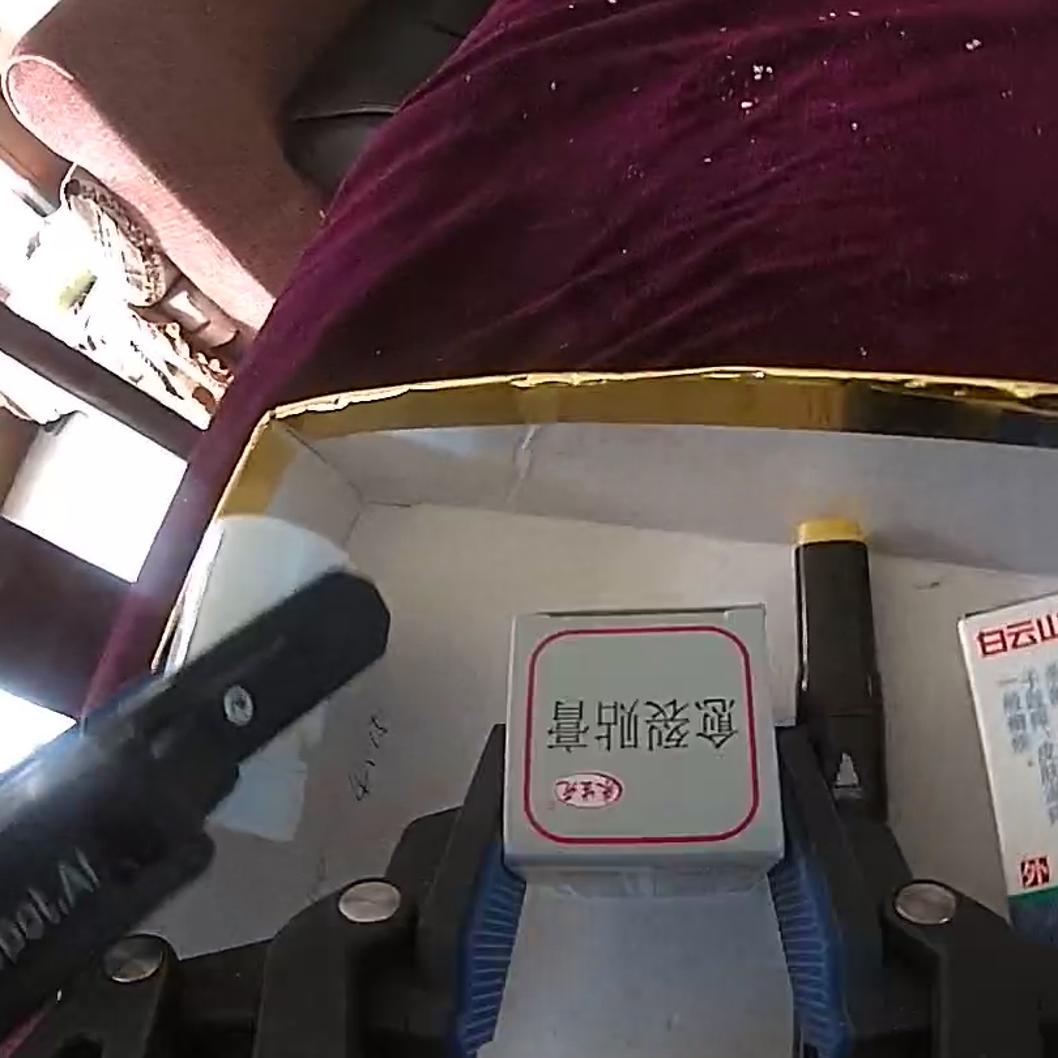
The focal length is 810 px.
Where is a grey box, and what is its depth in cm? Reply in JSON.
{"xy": [643, 751], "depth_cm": 9.4}
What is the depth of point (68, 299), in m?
1.49
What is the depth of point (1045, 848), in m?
0.08
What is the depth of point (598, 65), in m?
0.25
